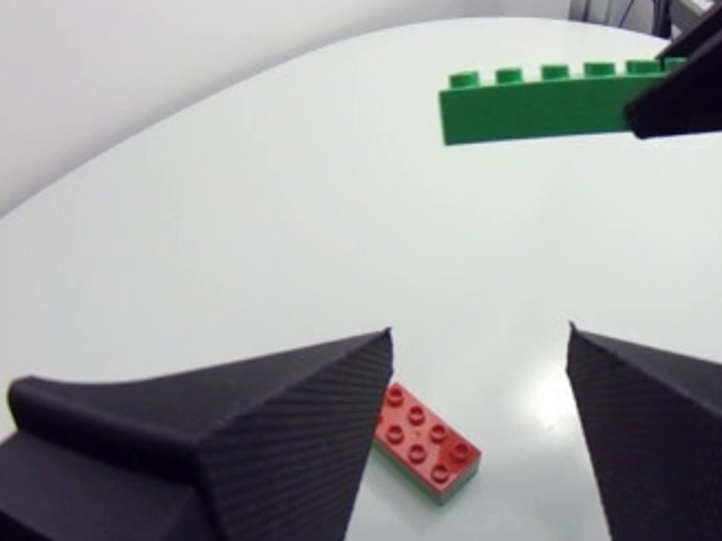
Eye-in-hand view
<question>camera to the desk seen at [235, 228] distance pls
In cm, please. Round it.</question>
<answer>Somewhere near 42 centimeters.</answer>
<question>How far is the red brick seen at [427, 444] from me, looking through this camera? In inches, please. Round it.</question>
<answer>The camera is 10 inches from the red brick seen at [427, 444].</answer>
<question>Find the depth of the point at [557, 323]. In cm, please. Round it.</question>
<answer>Maybe 32 centimeters.</answer>
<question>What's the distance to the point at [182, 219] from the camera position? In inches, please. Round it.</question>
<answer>I'd say 17 inches.</answer>
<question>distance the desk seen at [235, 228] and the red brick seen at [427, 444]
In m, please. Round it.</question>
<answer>Looks like 0.25 meters.</answer>
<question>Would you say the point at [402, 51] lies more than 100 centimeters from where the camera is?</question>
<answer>no</answer>
